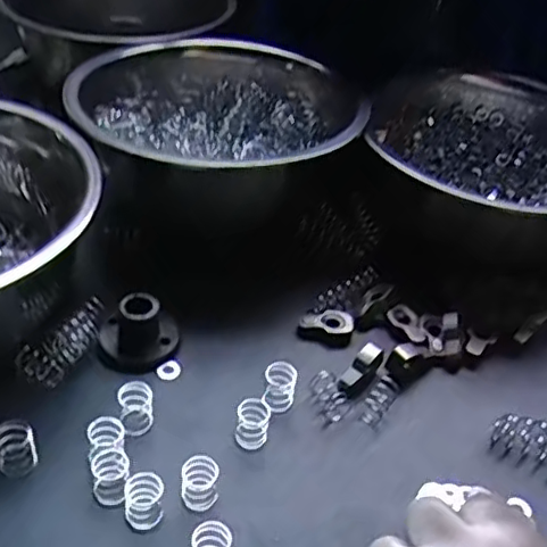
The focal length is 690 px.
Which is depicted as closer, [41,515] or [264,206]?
[41,515]

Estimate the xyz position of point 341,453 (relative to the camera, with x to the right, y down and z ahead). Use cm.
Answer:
(3.3, 8.7, 33.4)

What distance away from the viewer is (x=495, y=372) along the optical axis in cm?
38.6

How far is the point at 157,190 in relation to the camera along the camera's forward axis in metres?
0.44

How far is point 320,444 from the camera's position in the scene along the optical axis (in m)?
0.34

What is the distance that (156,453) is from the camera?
320mm

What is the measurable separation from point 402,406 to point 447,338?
0.172 ft

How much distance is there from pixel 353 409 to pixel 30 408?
0.16m

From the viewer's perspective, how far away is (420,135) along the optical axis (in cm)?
49.6

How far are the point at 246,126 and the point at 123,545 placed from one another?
0.29 m

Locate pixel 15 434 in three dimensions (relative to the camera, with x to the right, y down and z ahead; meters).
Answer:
(-0.112, 0.070, 0.303)

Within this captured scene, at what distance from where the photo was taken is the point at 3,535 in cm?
28.7

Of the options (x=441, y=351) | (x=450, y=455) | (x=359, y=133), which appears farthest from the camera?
(x=359, y=133)

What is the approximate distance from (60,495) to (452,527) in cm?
16.6

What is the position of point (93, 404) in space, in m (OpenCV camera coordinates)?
(-0.087, 0.064, 0.338)

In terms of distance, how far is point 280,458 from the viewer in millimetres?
328

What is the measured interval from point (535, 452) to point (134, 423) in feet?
0.64

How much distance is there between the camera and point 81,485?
30.5cm

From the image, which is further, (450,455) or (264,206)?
(264,206)

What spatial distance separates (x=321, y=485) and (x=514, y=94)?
0.33 metres

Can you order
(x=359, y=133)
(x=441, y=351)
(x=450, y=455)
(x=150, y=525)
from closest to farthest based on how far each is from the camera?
(x=150, y=525), (x=450, y=455), (x=441, y=351), (x=359, y=133)

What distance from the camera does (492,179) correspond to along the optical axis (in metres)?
0.49

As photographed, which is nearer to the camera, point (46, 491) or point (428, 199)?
point (46, 491)
